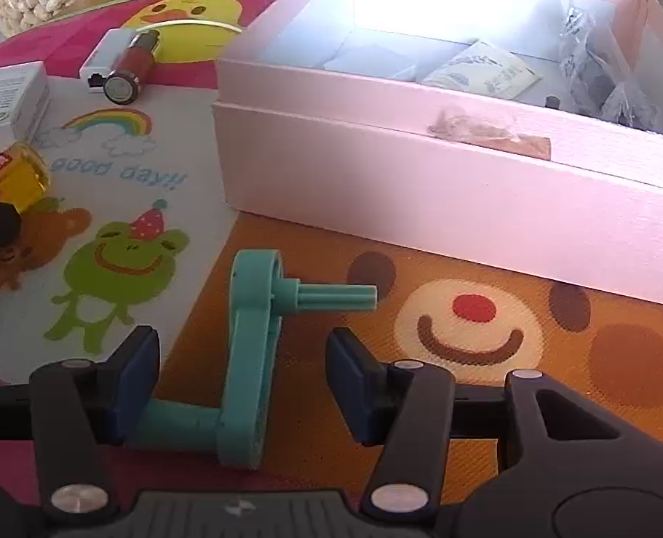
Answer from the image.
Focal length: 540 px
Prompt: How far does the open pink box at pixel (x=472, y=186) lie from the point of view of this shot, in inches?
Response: I'd estimate 7.1 in.

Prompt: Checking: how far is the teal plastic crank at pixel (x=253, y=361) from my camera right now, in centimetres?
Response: Looks like 12.9 cm.

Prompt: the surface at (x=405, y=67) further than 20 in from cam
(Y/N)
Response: N

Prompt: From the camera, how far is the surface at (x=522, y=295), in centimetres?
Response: Its depth is about 19.4 cm.

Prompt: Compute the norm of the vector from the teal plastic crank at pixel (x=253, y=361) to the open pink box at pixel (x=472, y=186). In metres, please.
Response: Approximately 0.097 m.

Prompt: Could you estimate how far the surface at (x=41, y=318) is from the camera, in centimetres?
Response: Approximately 18.1 cm.

